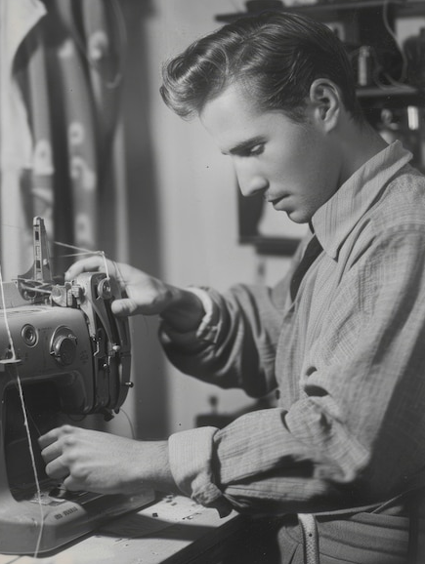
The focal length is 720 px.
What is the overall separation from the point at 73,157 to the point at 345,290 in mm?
765

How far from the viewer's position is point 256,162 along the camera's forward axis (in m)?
1.07

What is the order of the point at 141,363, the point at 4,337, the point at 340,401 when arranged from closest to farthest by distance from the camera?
the point at 340,401
the point at 4,337
the point at 141,363

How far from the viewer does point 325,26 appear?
1.05 meters

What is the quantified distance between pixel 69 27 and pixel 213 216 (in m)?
0.48

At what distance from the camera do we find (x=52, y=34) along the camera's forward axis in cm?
144

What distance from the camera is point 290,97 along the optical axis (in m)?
1.02

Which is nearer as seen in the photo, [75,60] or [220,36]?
[220,36]

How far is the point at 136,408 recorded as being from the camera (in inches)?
49.5

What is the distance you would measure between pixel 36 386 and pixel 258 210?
0.52m

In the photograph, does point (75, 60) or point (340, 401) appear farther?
point (75, 60)

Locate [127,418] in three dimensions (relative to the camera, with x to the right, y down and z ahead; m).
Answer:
(-0.15, 0.24, 1.26)

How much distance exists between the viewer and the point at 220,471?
92cm

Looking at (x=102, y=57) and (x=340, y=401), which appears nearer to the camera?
(x=340, y=401)

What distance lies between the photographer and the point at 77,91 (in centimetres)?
141

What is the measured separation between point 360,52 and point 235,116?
0.21 meters

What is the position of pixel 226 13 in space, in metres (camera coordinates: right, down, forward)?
(0.02, -0.41, 1.11)

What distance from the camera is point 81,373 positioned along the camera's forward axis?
1149 mm

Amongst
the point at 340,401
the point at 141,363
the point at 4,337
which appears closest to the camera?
the point at 340,401

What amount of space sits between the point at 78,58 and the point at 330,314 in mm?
773

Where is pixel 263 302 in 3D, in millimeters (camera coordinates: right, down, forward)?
(98, 41, 1403)

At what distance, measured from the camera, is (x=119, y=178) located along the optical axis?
1.41 m

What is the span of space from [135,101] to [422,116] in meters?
0.51
